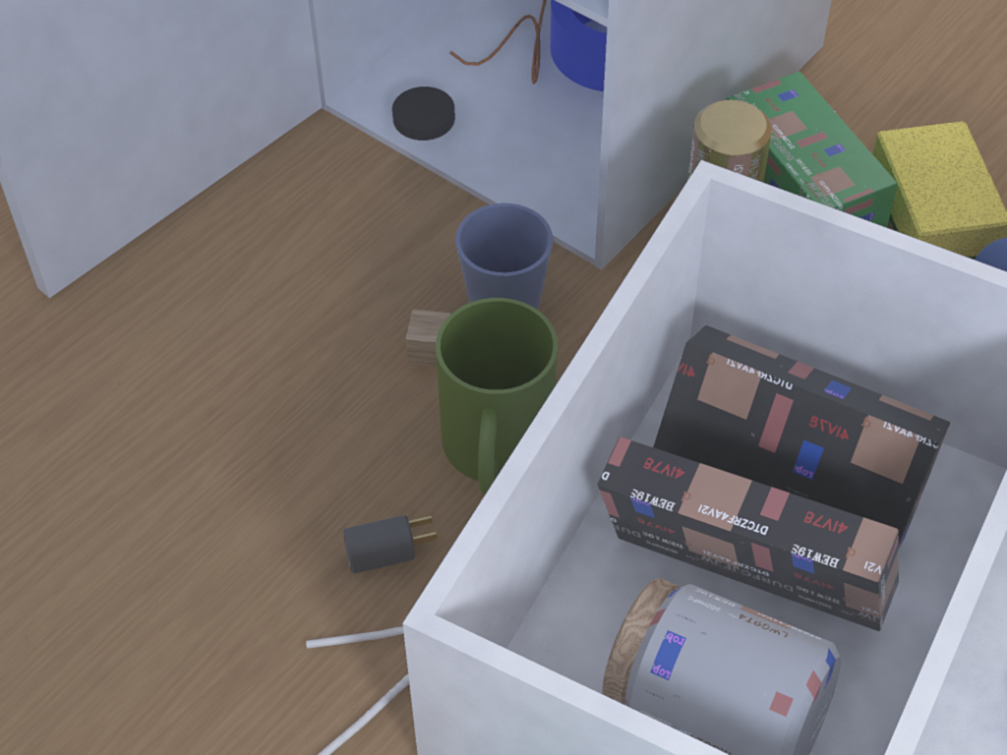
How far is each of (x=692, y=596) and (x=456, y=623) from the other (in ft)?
0.450

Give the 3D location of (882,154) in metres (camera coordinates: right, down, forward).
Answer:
(0.286, -0.168, 1.272)

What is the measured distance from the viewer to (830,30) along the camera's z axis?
1407 mm

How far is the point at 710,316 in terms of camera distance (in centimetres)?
117.2

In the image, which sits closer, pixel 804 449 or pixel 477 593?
pixel 477 593

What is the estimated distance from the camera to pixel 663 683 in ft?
3.061

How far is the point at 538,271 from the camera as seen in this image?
1.155 metres

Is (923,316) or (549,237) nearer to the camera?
(923,316)

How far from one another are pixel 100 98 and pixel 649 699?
1.837 ft

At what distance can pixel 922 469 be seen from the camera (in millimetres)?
1042

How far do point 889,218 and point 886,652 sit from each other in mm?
371

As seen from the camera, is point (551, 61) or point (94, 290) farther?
point (551, 61)

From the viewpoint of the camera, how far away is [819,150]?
1221 millimetres

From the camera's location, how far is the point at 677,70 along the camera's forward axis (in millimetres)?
1176

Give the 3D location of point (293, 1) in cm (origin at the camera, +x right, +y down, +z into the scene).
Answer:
(-15.6, -28.0, 125.2)

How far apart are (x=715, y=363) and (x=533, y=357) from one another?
12.8 centimetres

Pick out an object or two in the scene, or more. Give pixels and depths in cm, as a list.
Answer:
- jar [722, 671]: 92.3 cm
- sponge [941, 188]: 124.1 cm

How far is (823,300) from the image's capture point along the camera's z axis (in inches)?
43.41
